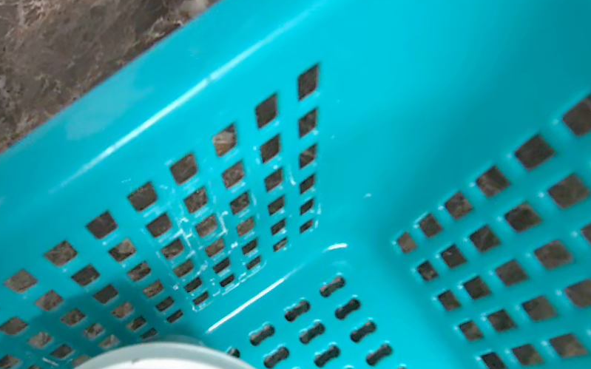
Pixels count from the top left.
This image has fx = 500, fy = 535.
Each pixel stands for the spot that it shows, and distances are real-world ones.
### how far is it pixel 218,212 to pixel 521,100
6.7 centimeters

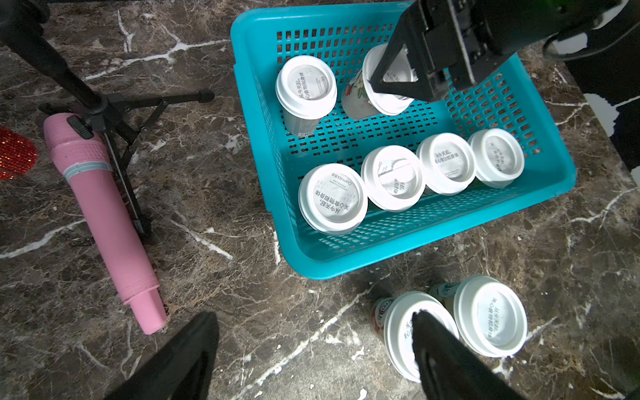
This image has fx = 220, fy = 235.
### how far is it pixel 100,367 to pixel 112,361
1.0 centimeters

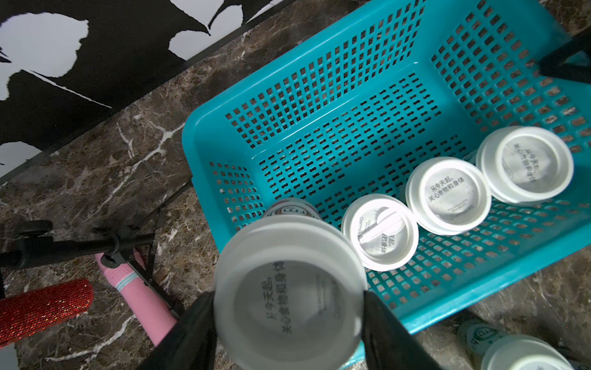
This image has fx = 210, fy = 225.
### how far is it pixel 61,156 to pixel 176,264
28.5 centimeters

